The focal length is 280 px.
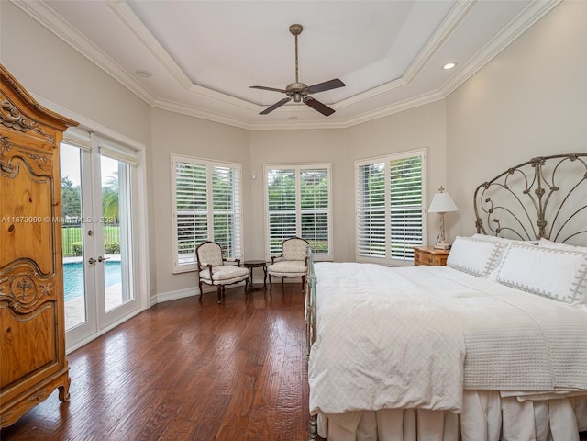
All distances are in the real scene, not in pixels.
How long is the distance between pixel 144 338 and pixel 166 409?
146cm

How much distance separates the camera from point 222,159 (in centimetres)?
523

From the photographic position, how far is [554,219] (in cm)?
258

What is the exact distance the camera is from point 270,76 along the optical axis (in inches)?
172

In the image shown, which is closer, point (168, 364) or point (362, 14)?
point (168, 364)

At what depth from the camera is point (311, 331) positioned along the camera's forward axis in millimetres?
1870

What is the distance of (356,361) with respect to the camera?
1.48 metres

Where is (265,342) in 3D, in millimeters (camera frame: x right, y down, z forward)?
(-307, 1332, 3031)

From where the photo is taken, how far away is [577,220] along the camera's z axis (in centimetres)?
238

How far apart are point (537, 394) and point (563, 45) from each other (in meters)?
2.86

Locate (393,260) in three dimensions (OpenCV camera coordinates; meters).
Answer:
(1.76, 0.70, 4.85)

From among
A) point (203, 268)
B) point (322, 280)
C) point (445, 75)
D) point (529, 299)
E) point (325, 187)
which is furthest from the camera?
point (325, 187)

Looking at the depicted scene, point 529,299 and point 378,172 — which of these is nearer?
point 529,299

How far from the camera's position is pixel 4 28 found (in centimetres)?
223

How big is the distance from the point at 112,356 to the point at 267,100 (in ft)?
14.1

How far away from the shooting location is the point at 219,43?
11.6 feet

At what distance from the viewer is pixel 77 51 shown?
9.78 feet

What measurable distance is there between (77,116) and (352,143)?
4269mm

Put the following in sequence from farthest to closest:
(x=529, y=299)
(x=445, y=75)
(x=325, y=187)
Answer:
(x=325, y=187) > (x=445, y=75) > (x=529, y=299)

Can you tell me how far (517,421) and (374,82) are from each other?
4276 mm

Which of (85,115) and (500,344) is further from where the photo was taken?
(85,115)

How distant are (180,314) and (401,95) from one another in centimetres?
475

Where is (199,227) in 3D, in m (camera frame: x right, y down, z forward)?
(-1.69, 0.12, 4.96)
